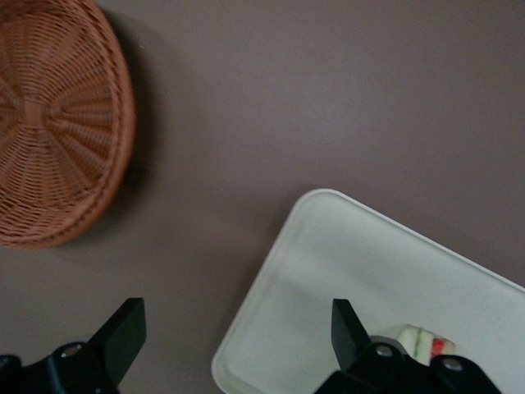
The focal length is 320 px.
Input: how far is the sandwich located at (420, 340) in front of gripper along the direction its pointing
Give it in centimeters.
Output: 13.9 cm
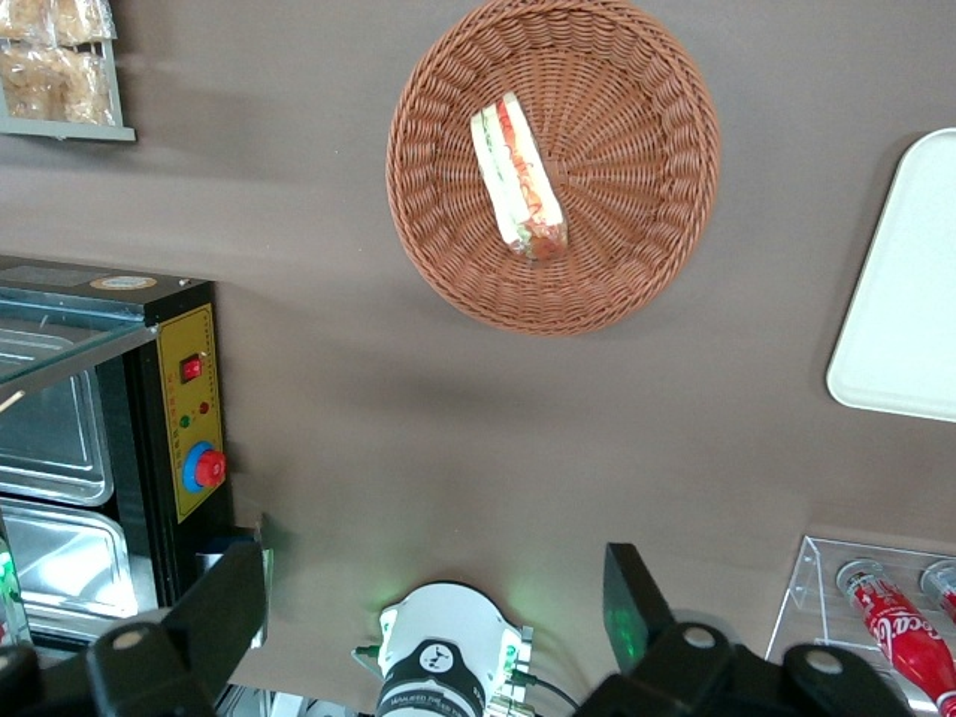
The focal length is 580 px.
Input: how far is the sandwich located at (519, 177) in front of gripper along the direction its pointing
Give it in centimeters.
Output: 34.4 cm
